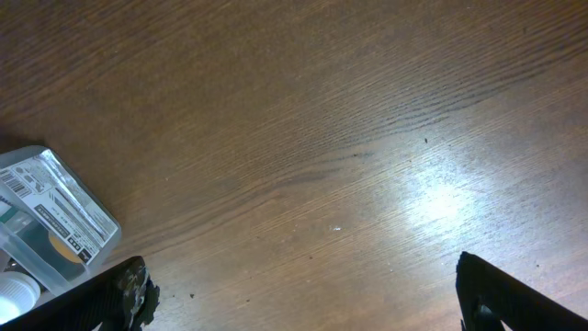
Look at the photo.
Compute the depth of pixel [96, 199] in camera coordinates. About 28 cm from the camera.
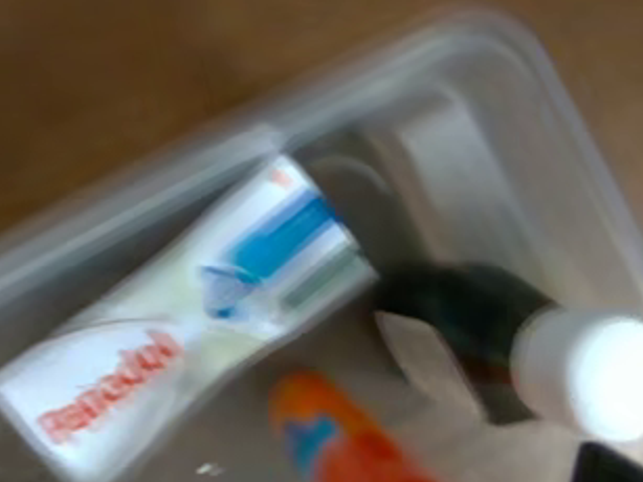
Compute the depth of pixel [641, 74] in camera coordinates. About 29 cm from the camera.
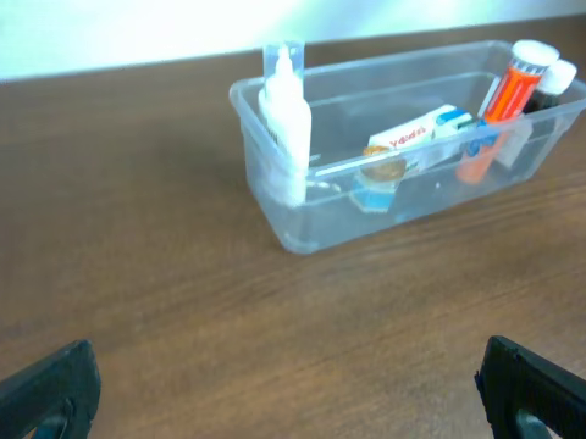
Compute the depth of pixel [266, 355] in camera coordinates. About 28 cm from the camera.
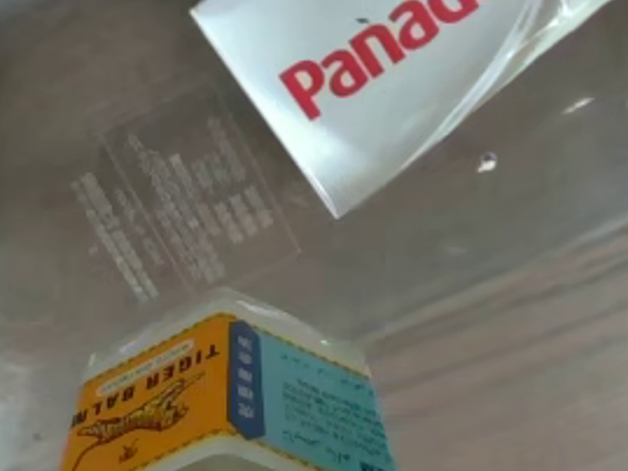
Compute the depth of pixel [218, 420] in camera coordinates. About 8 cm from the camera.
